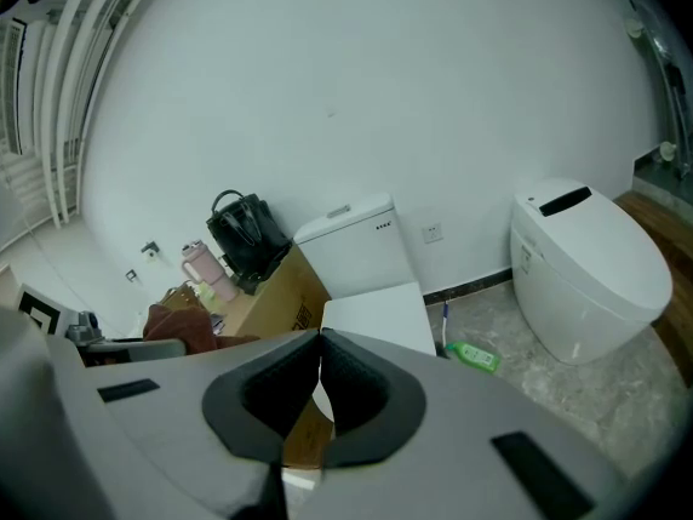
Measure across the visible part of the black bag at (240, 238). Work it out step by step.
True size: about 24.0 cm
Edge pixels: (222, 250), (272, 219)
Size in pixels = sqrt((272 - 222)^2 + (250 - 219)^2) = 59 px
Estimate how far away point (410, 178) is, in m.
0.654
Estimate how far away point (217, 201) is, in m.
0.638
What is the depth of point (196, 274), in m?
0.578
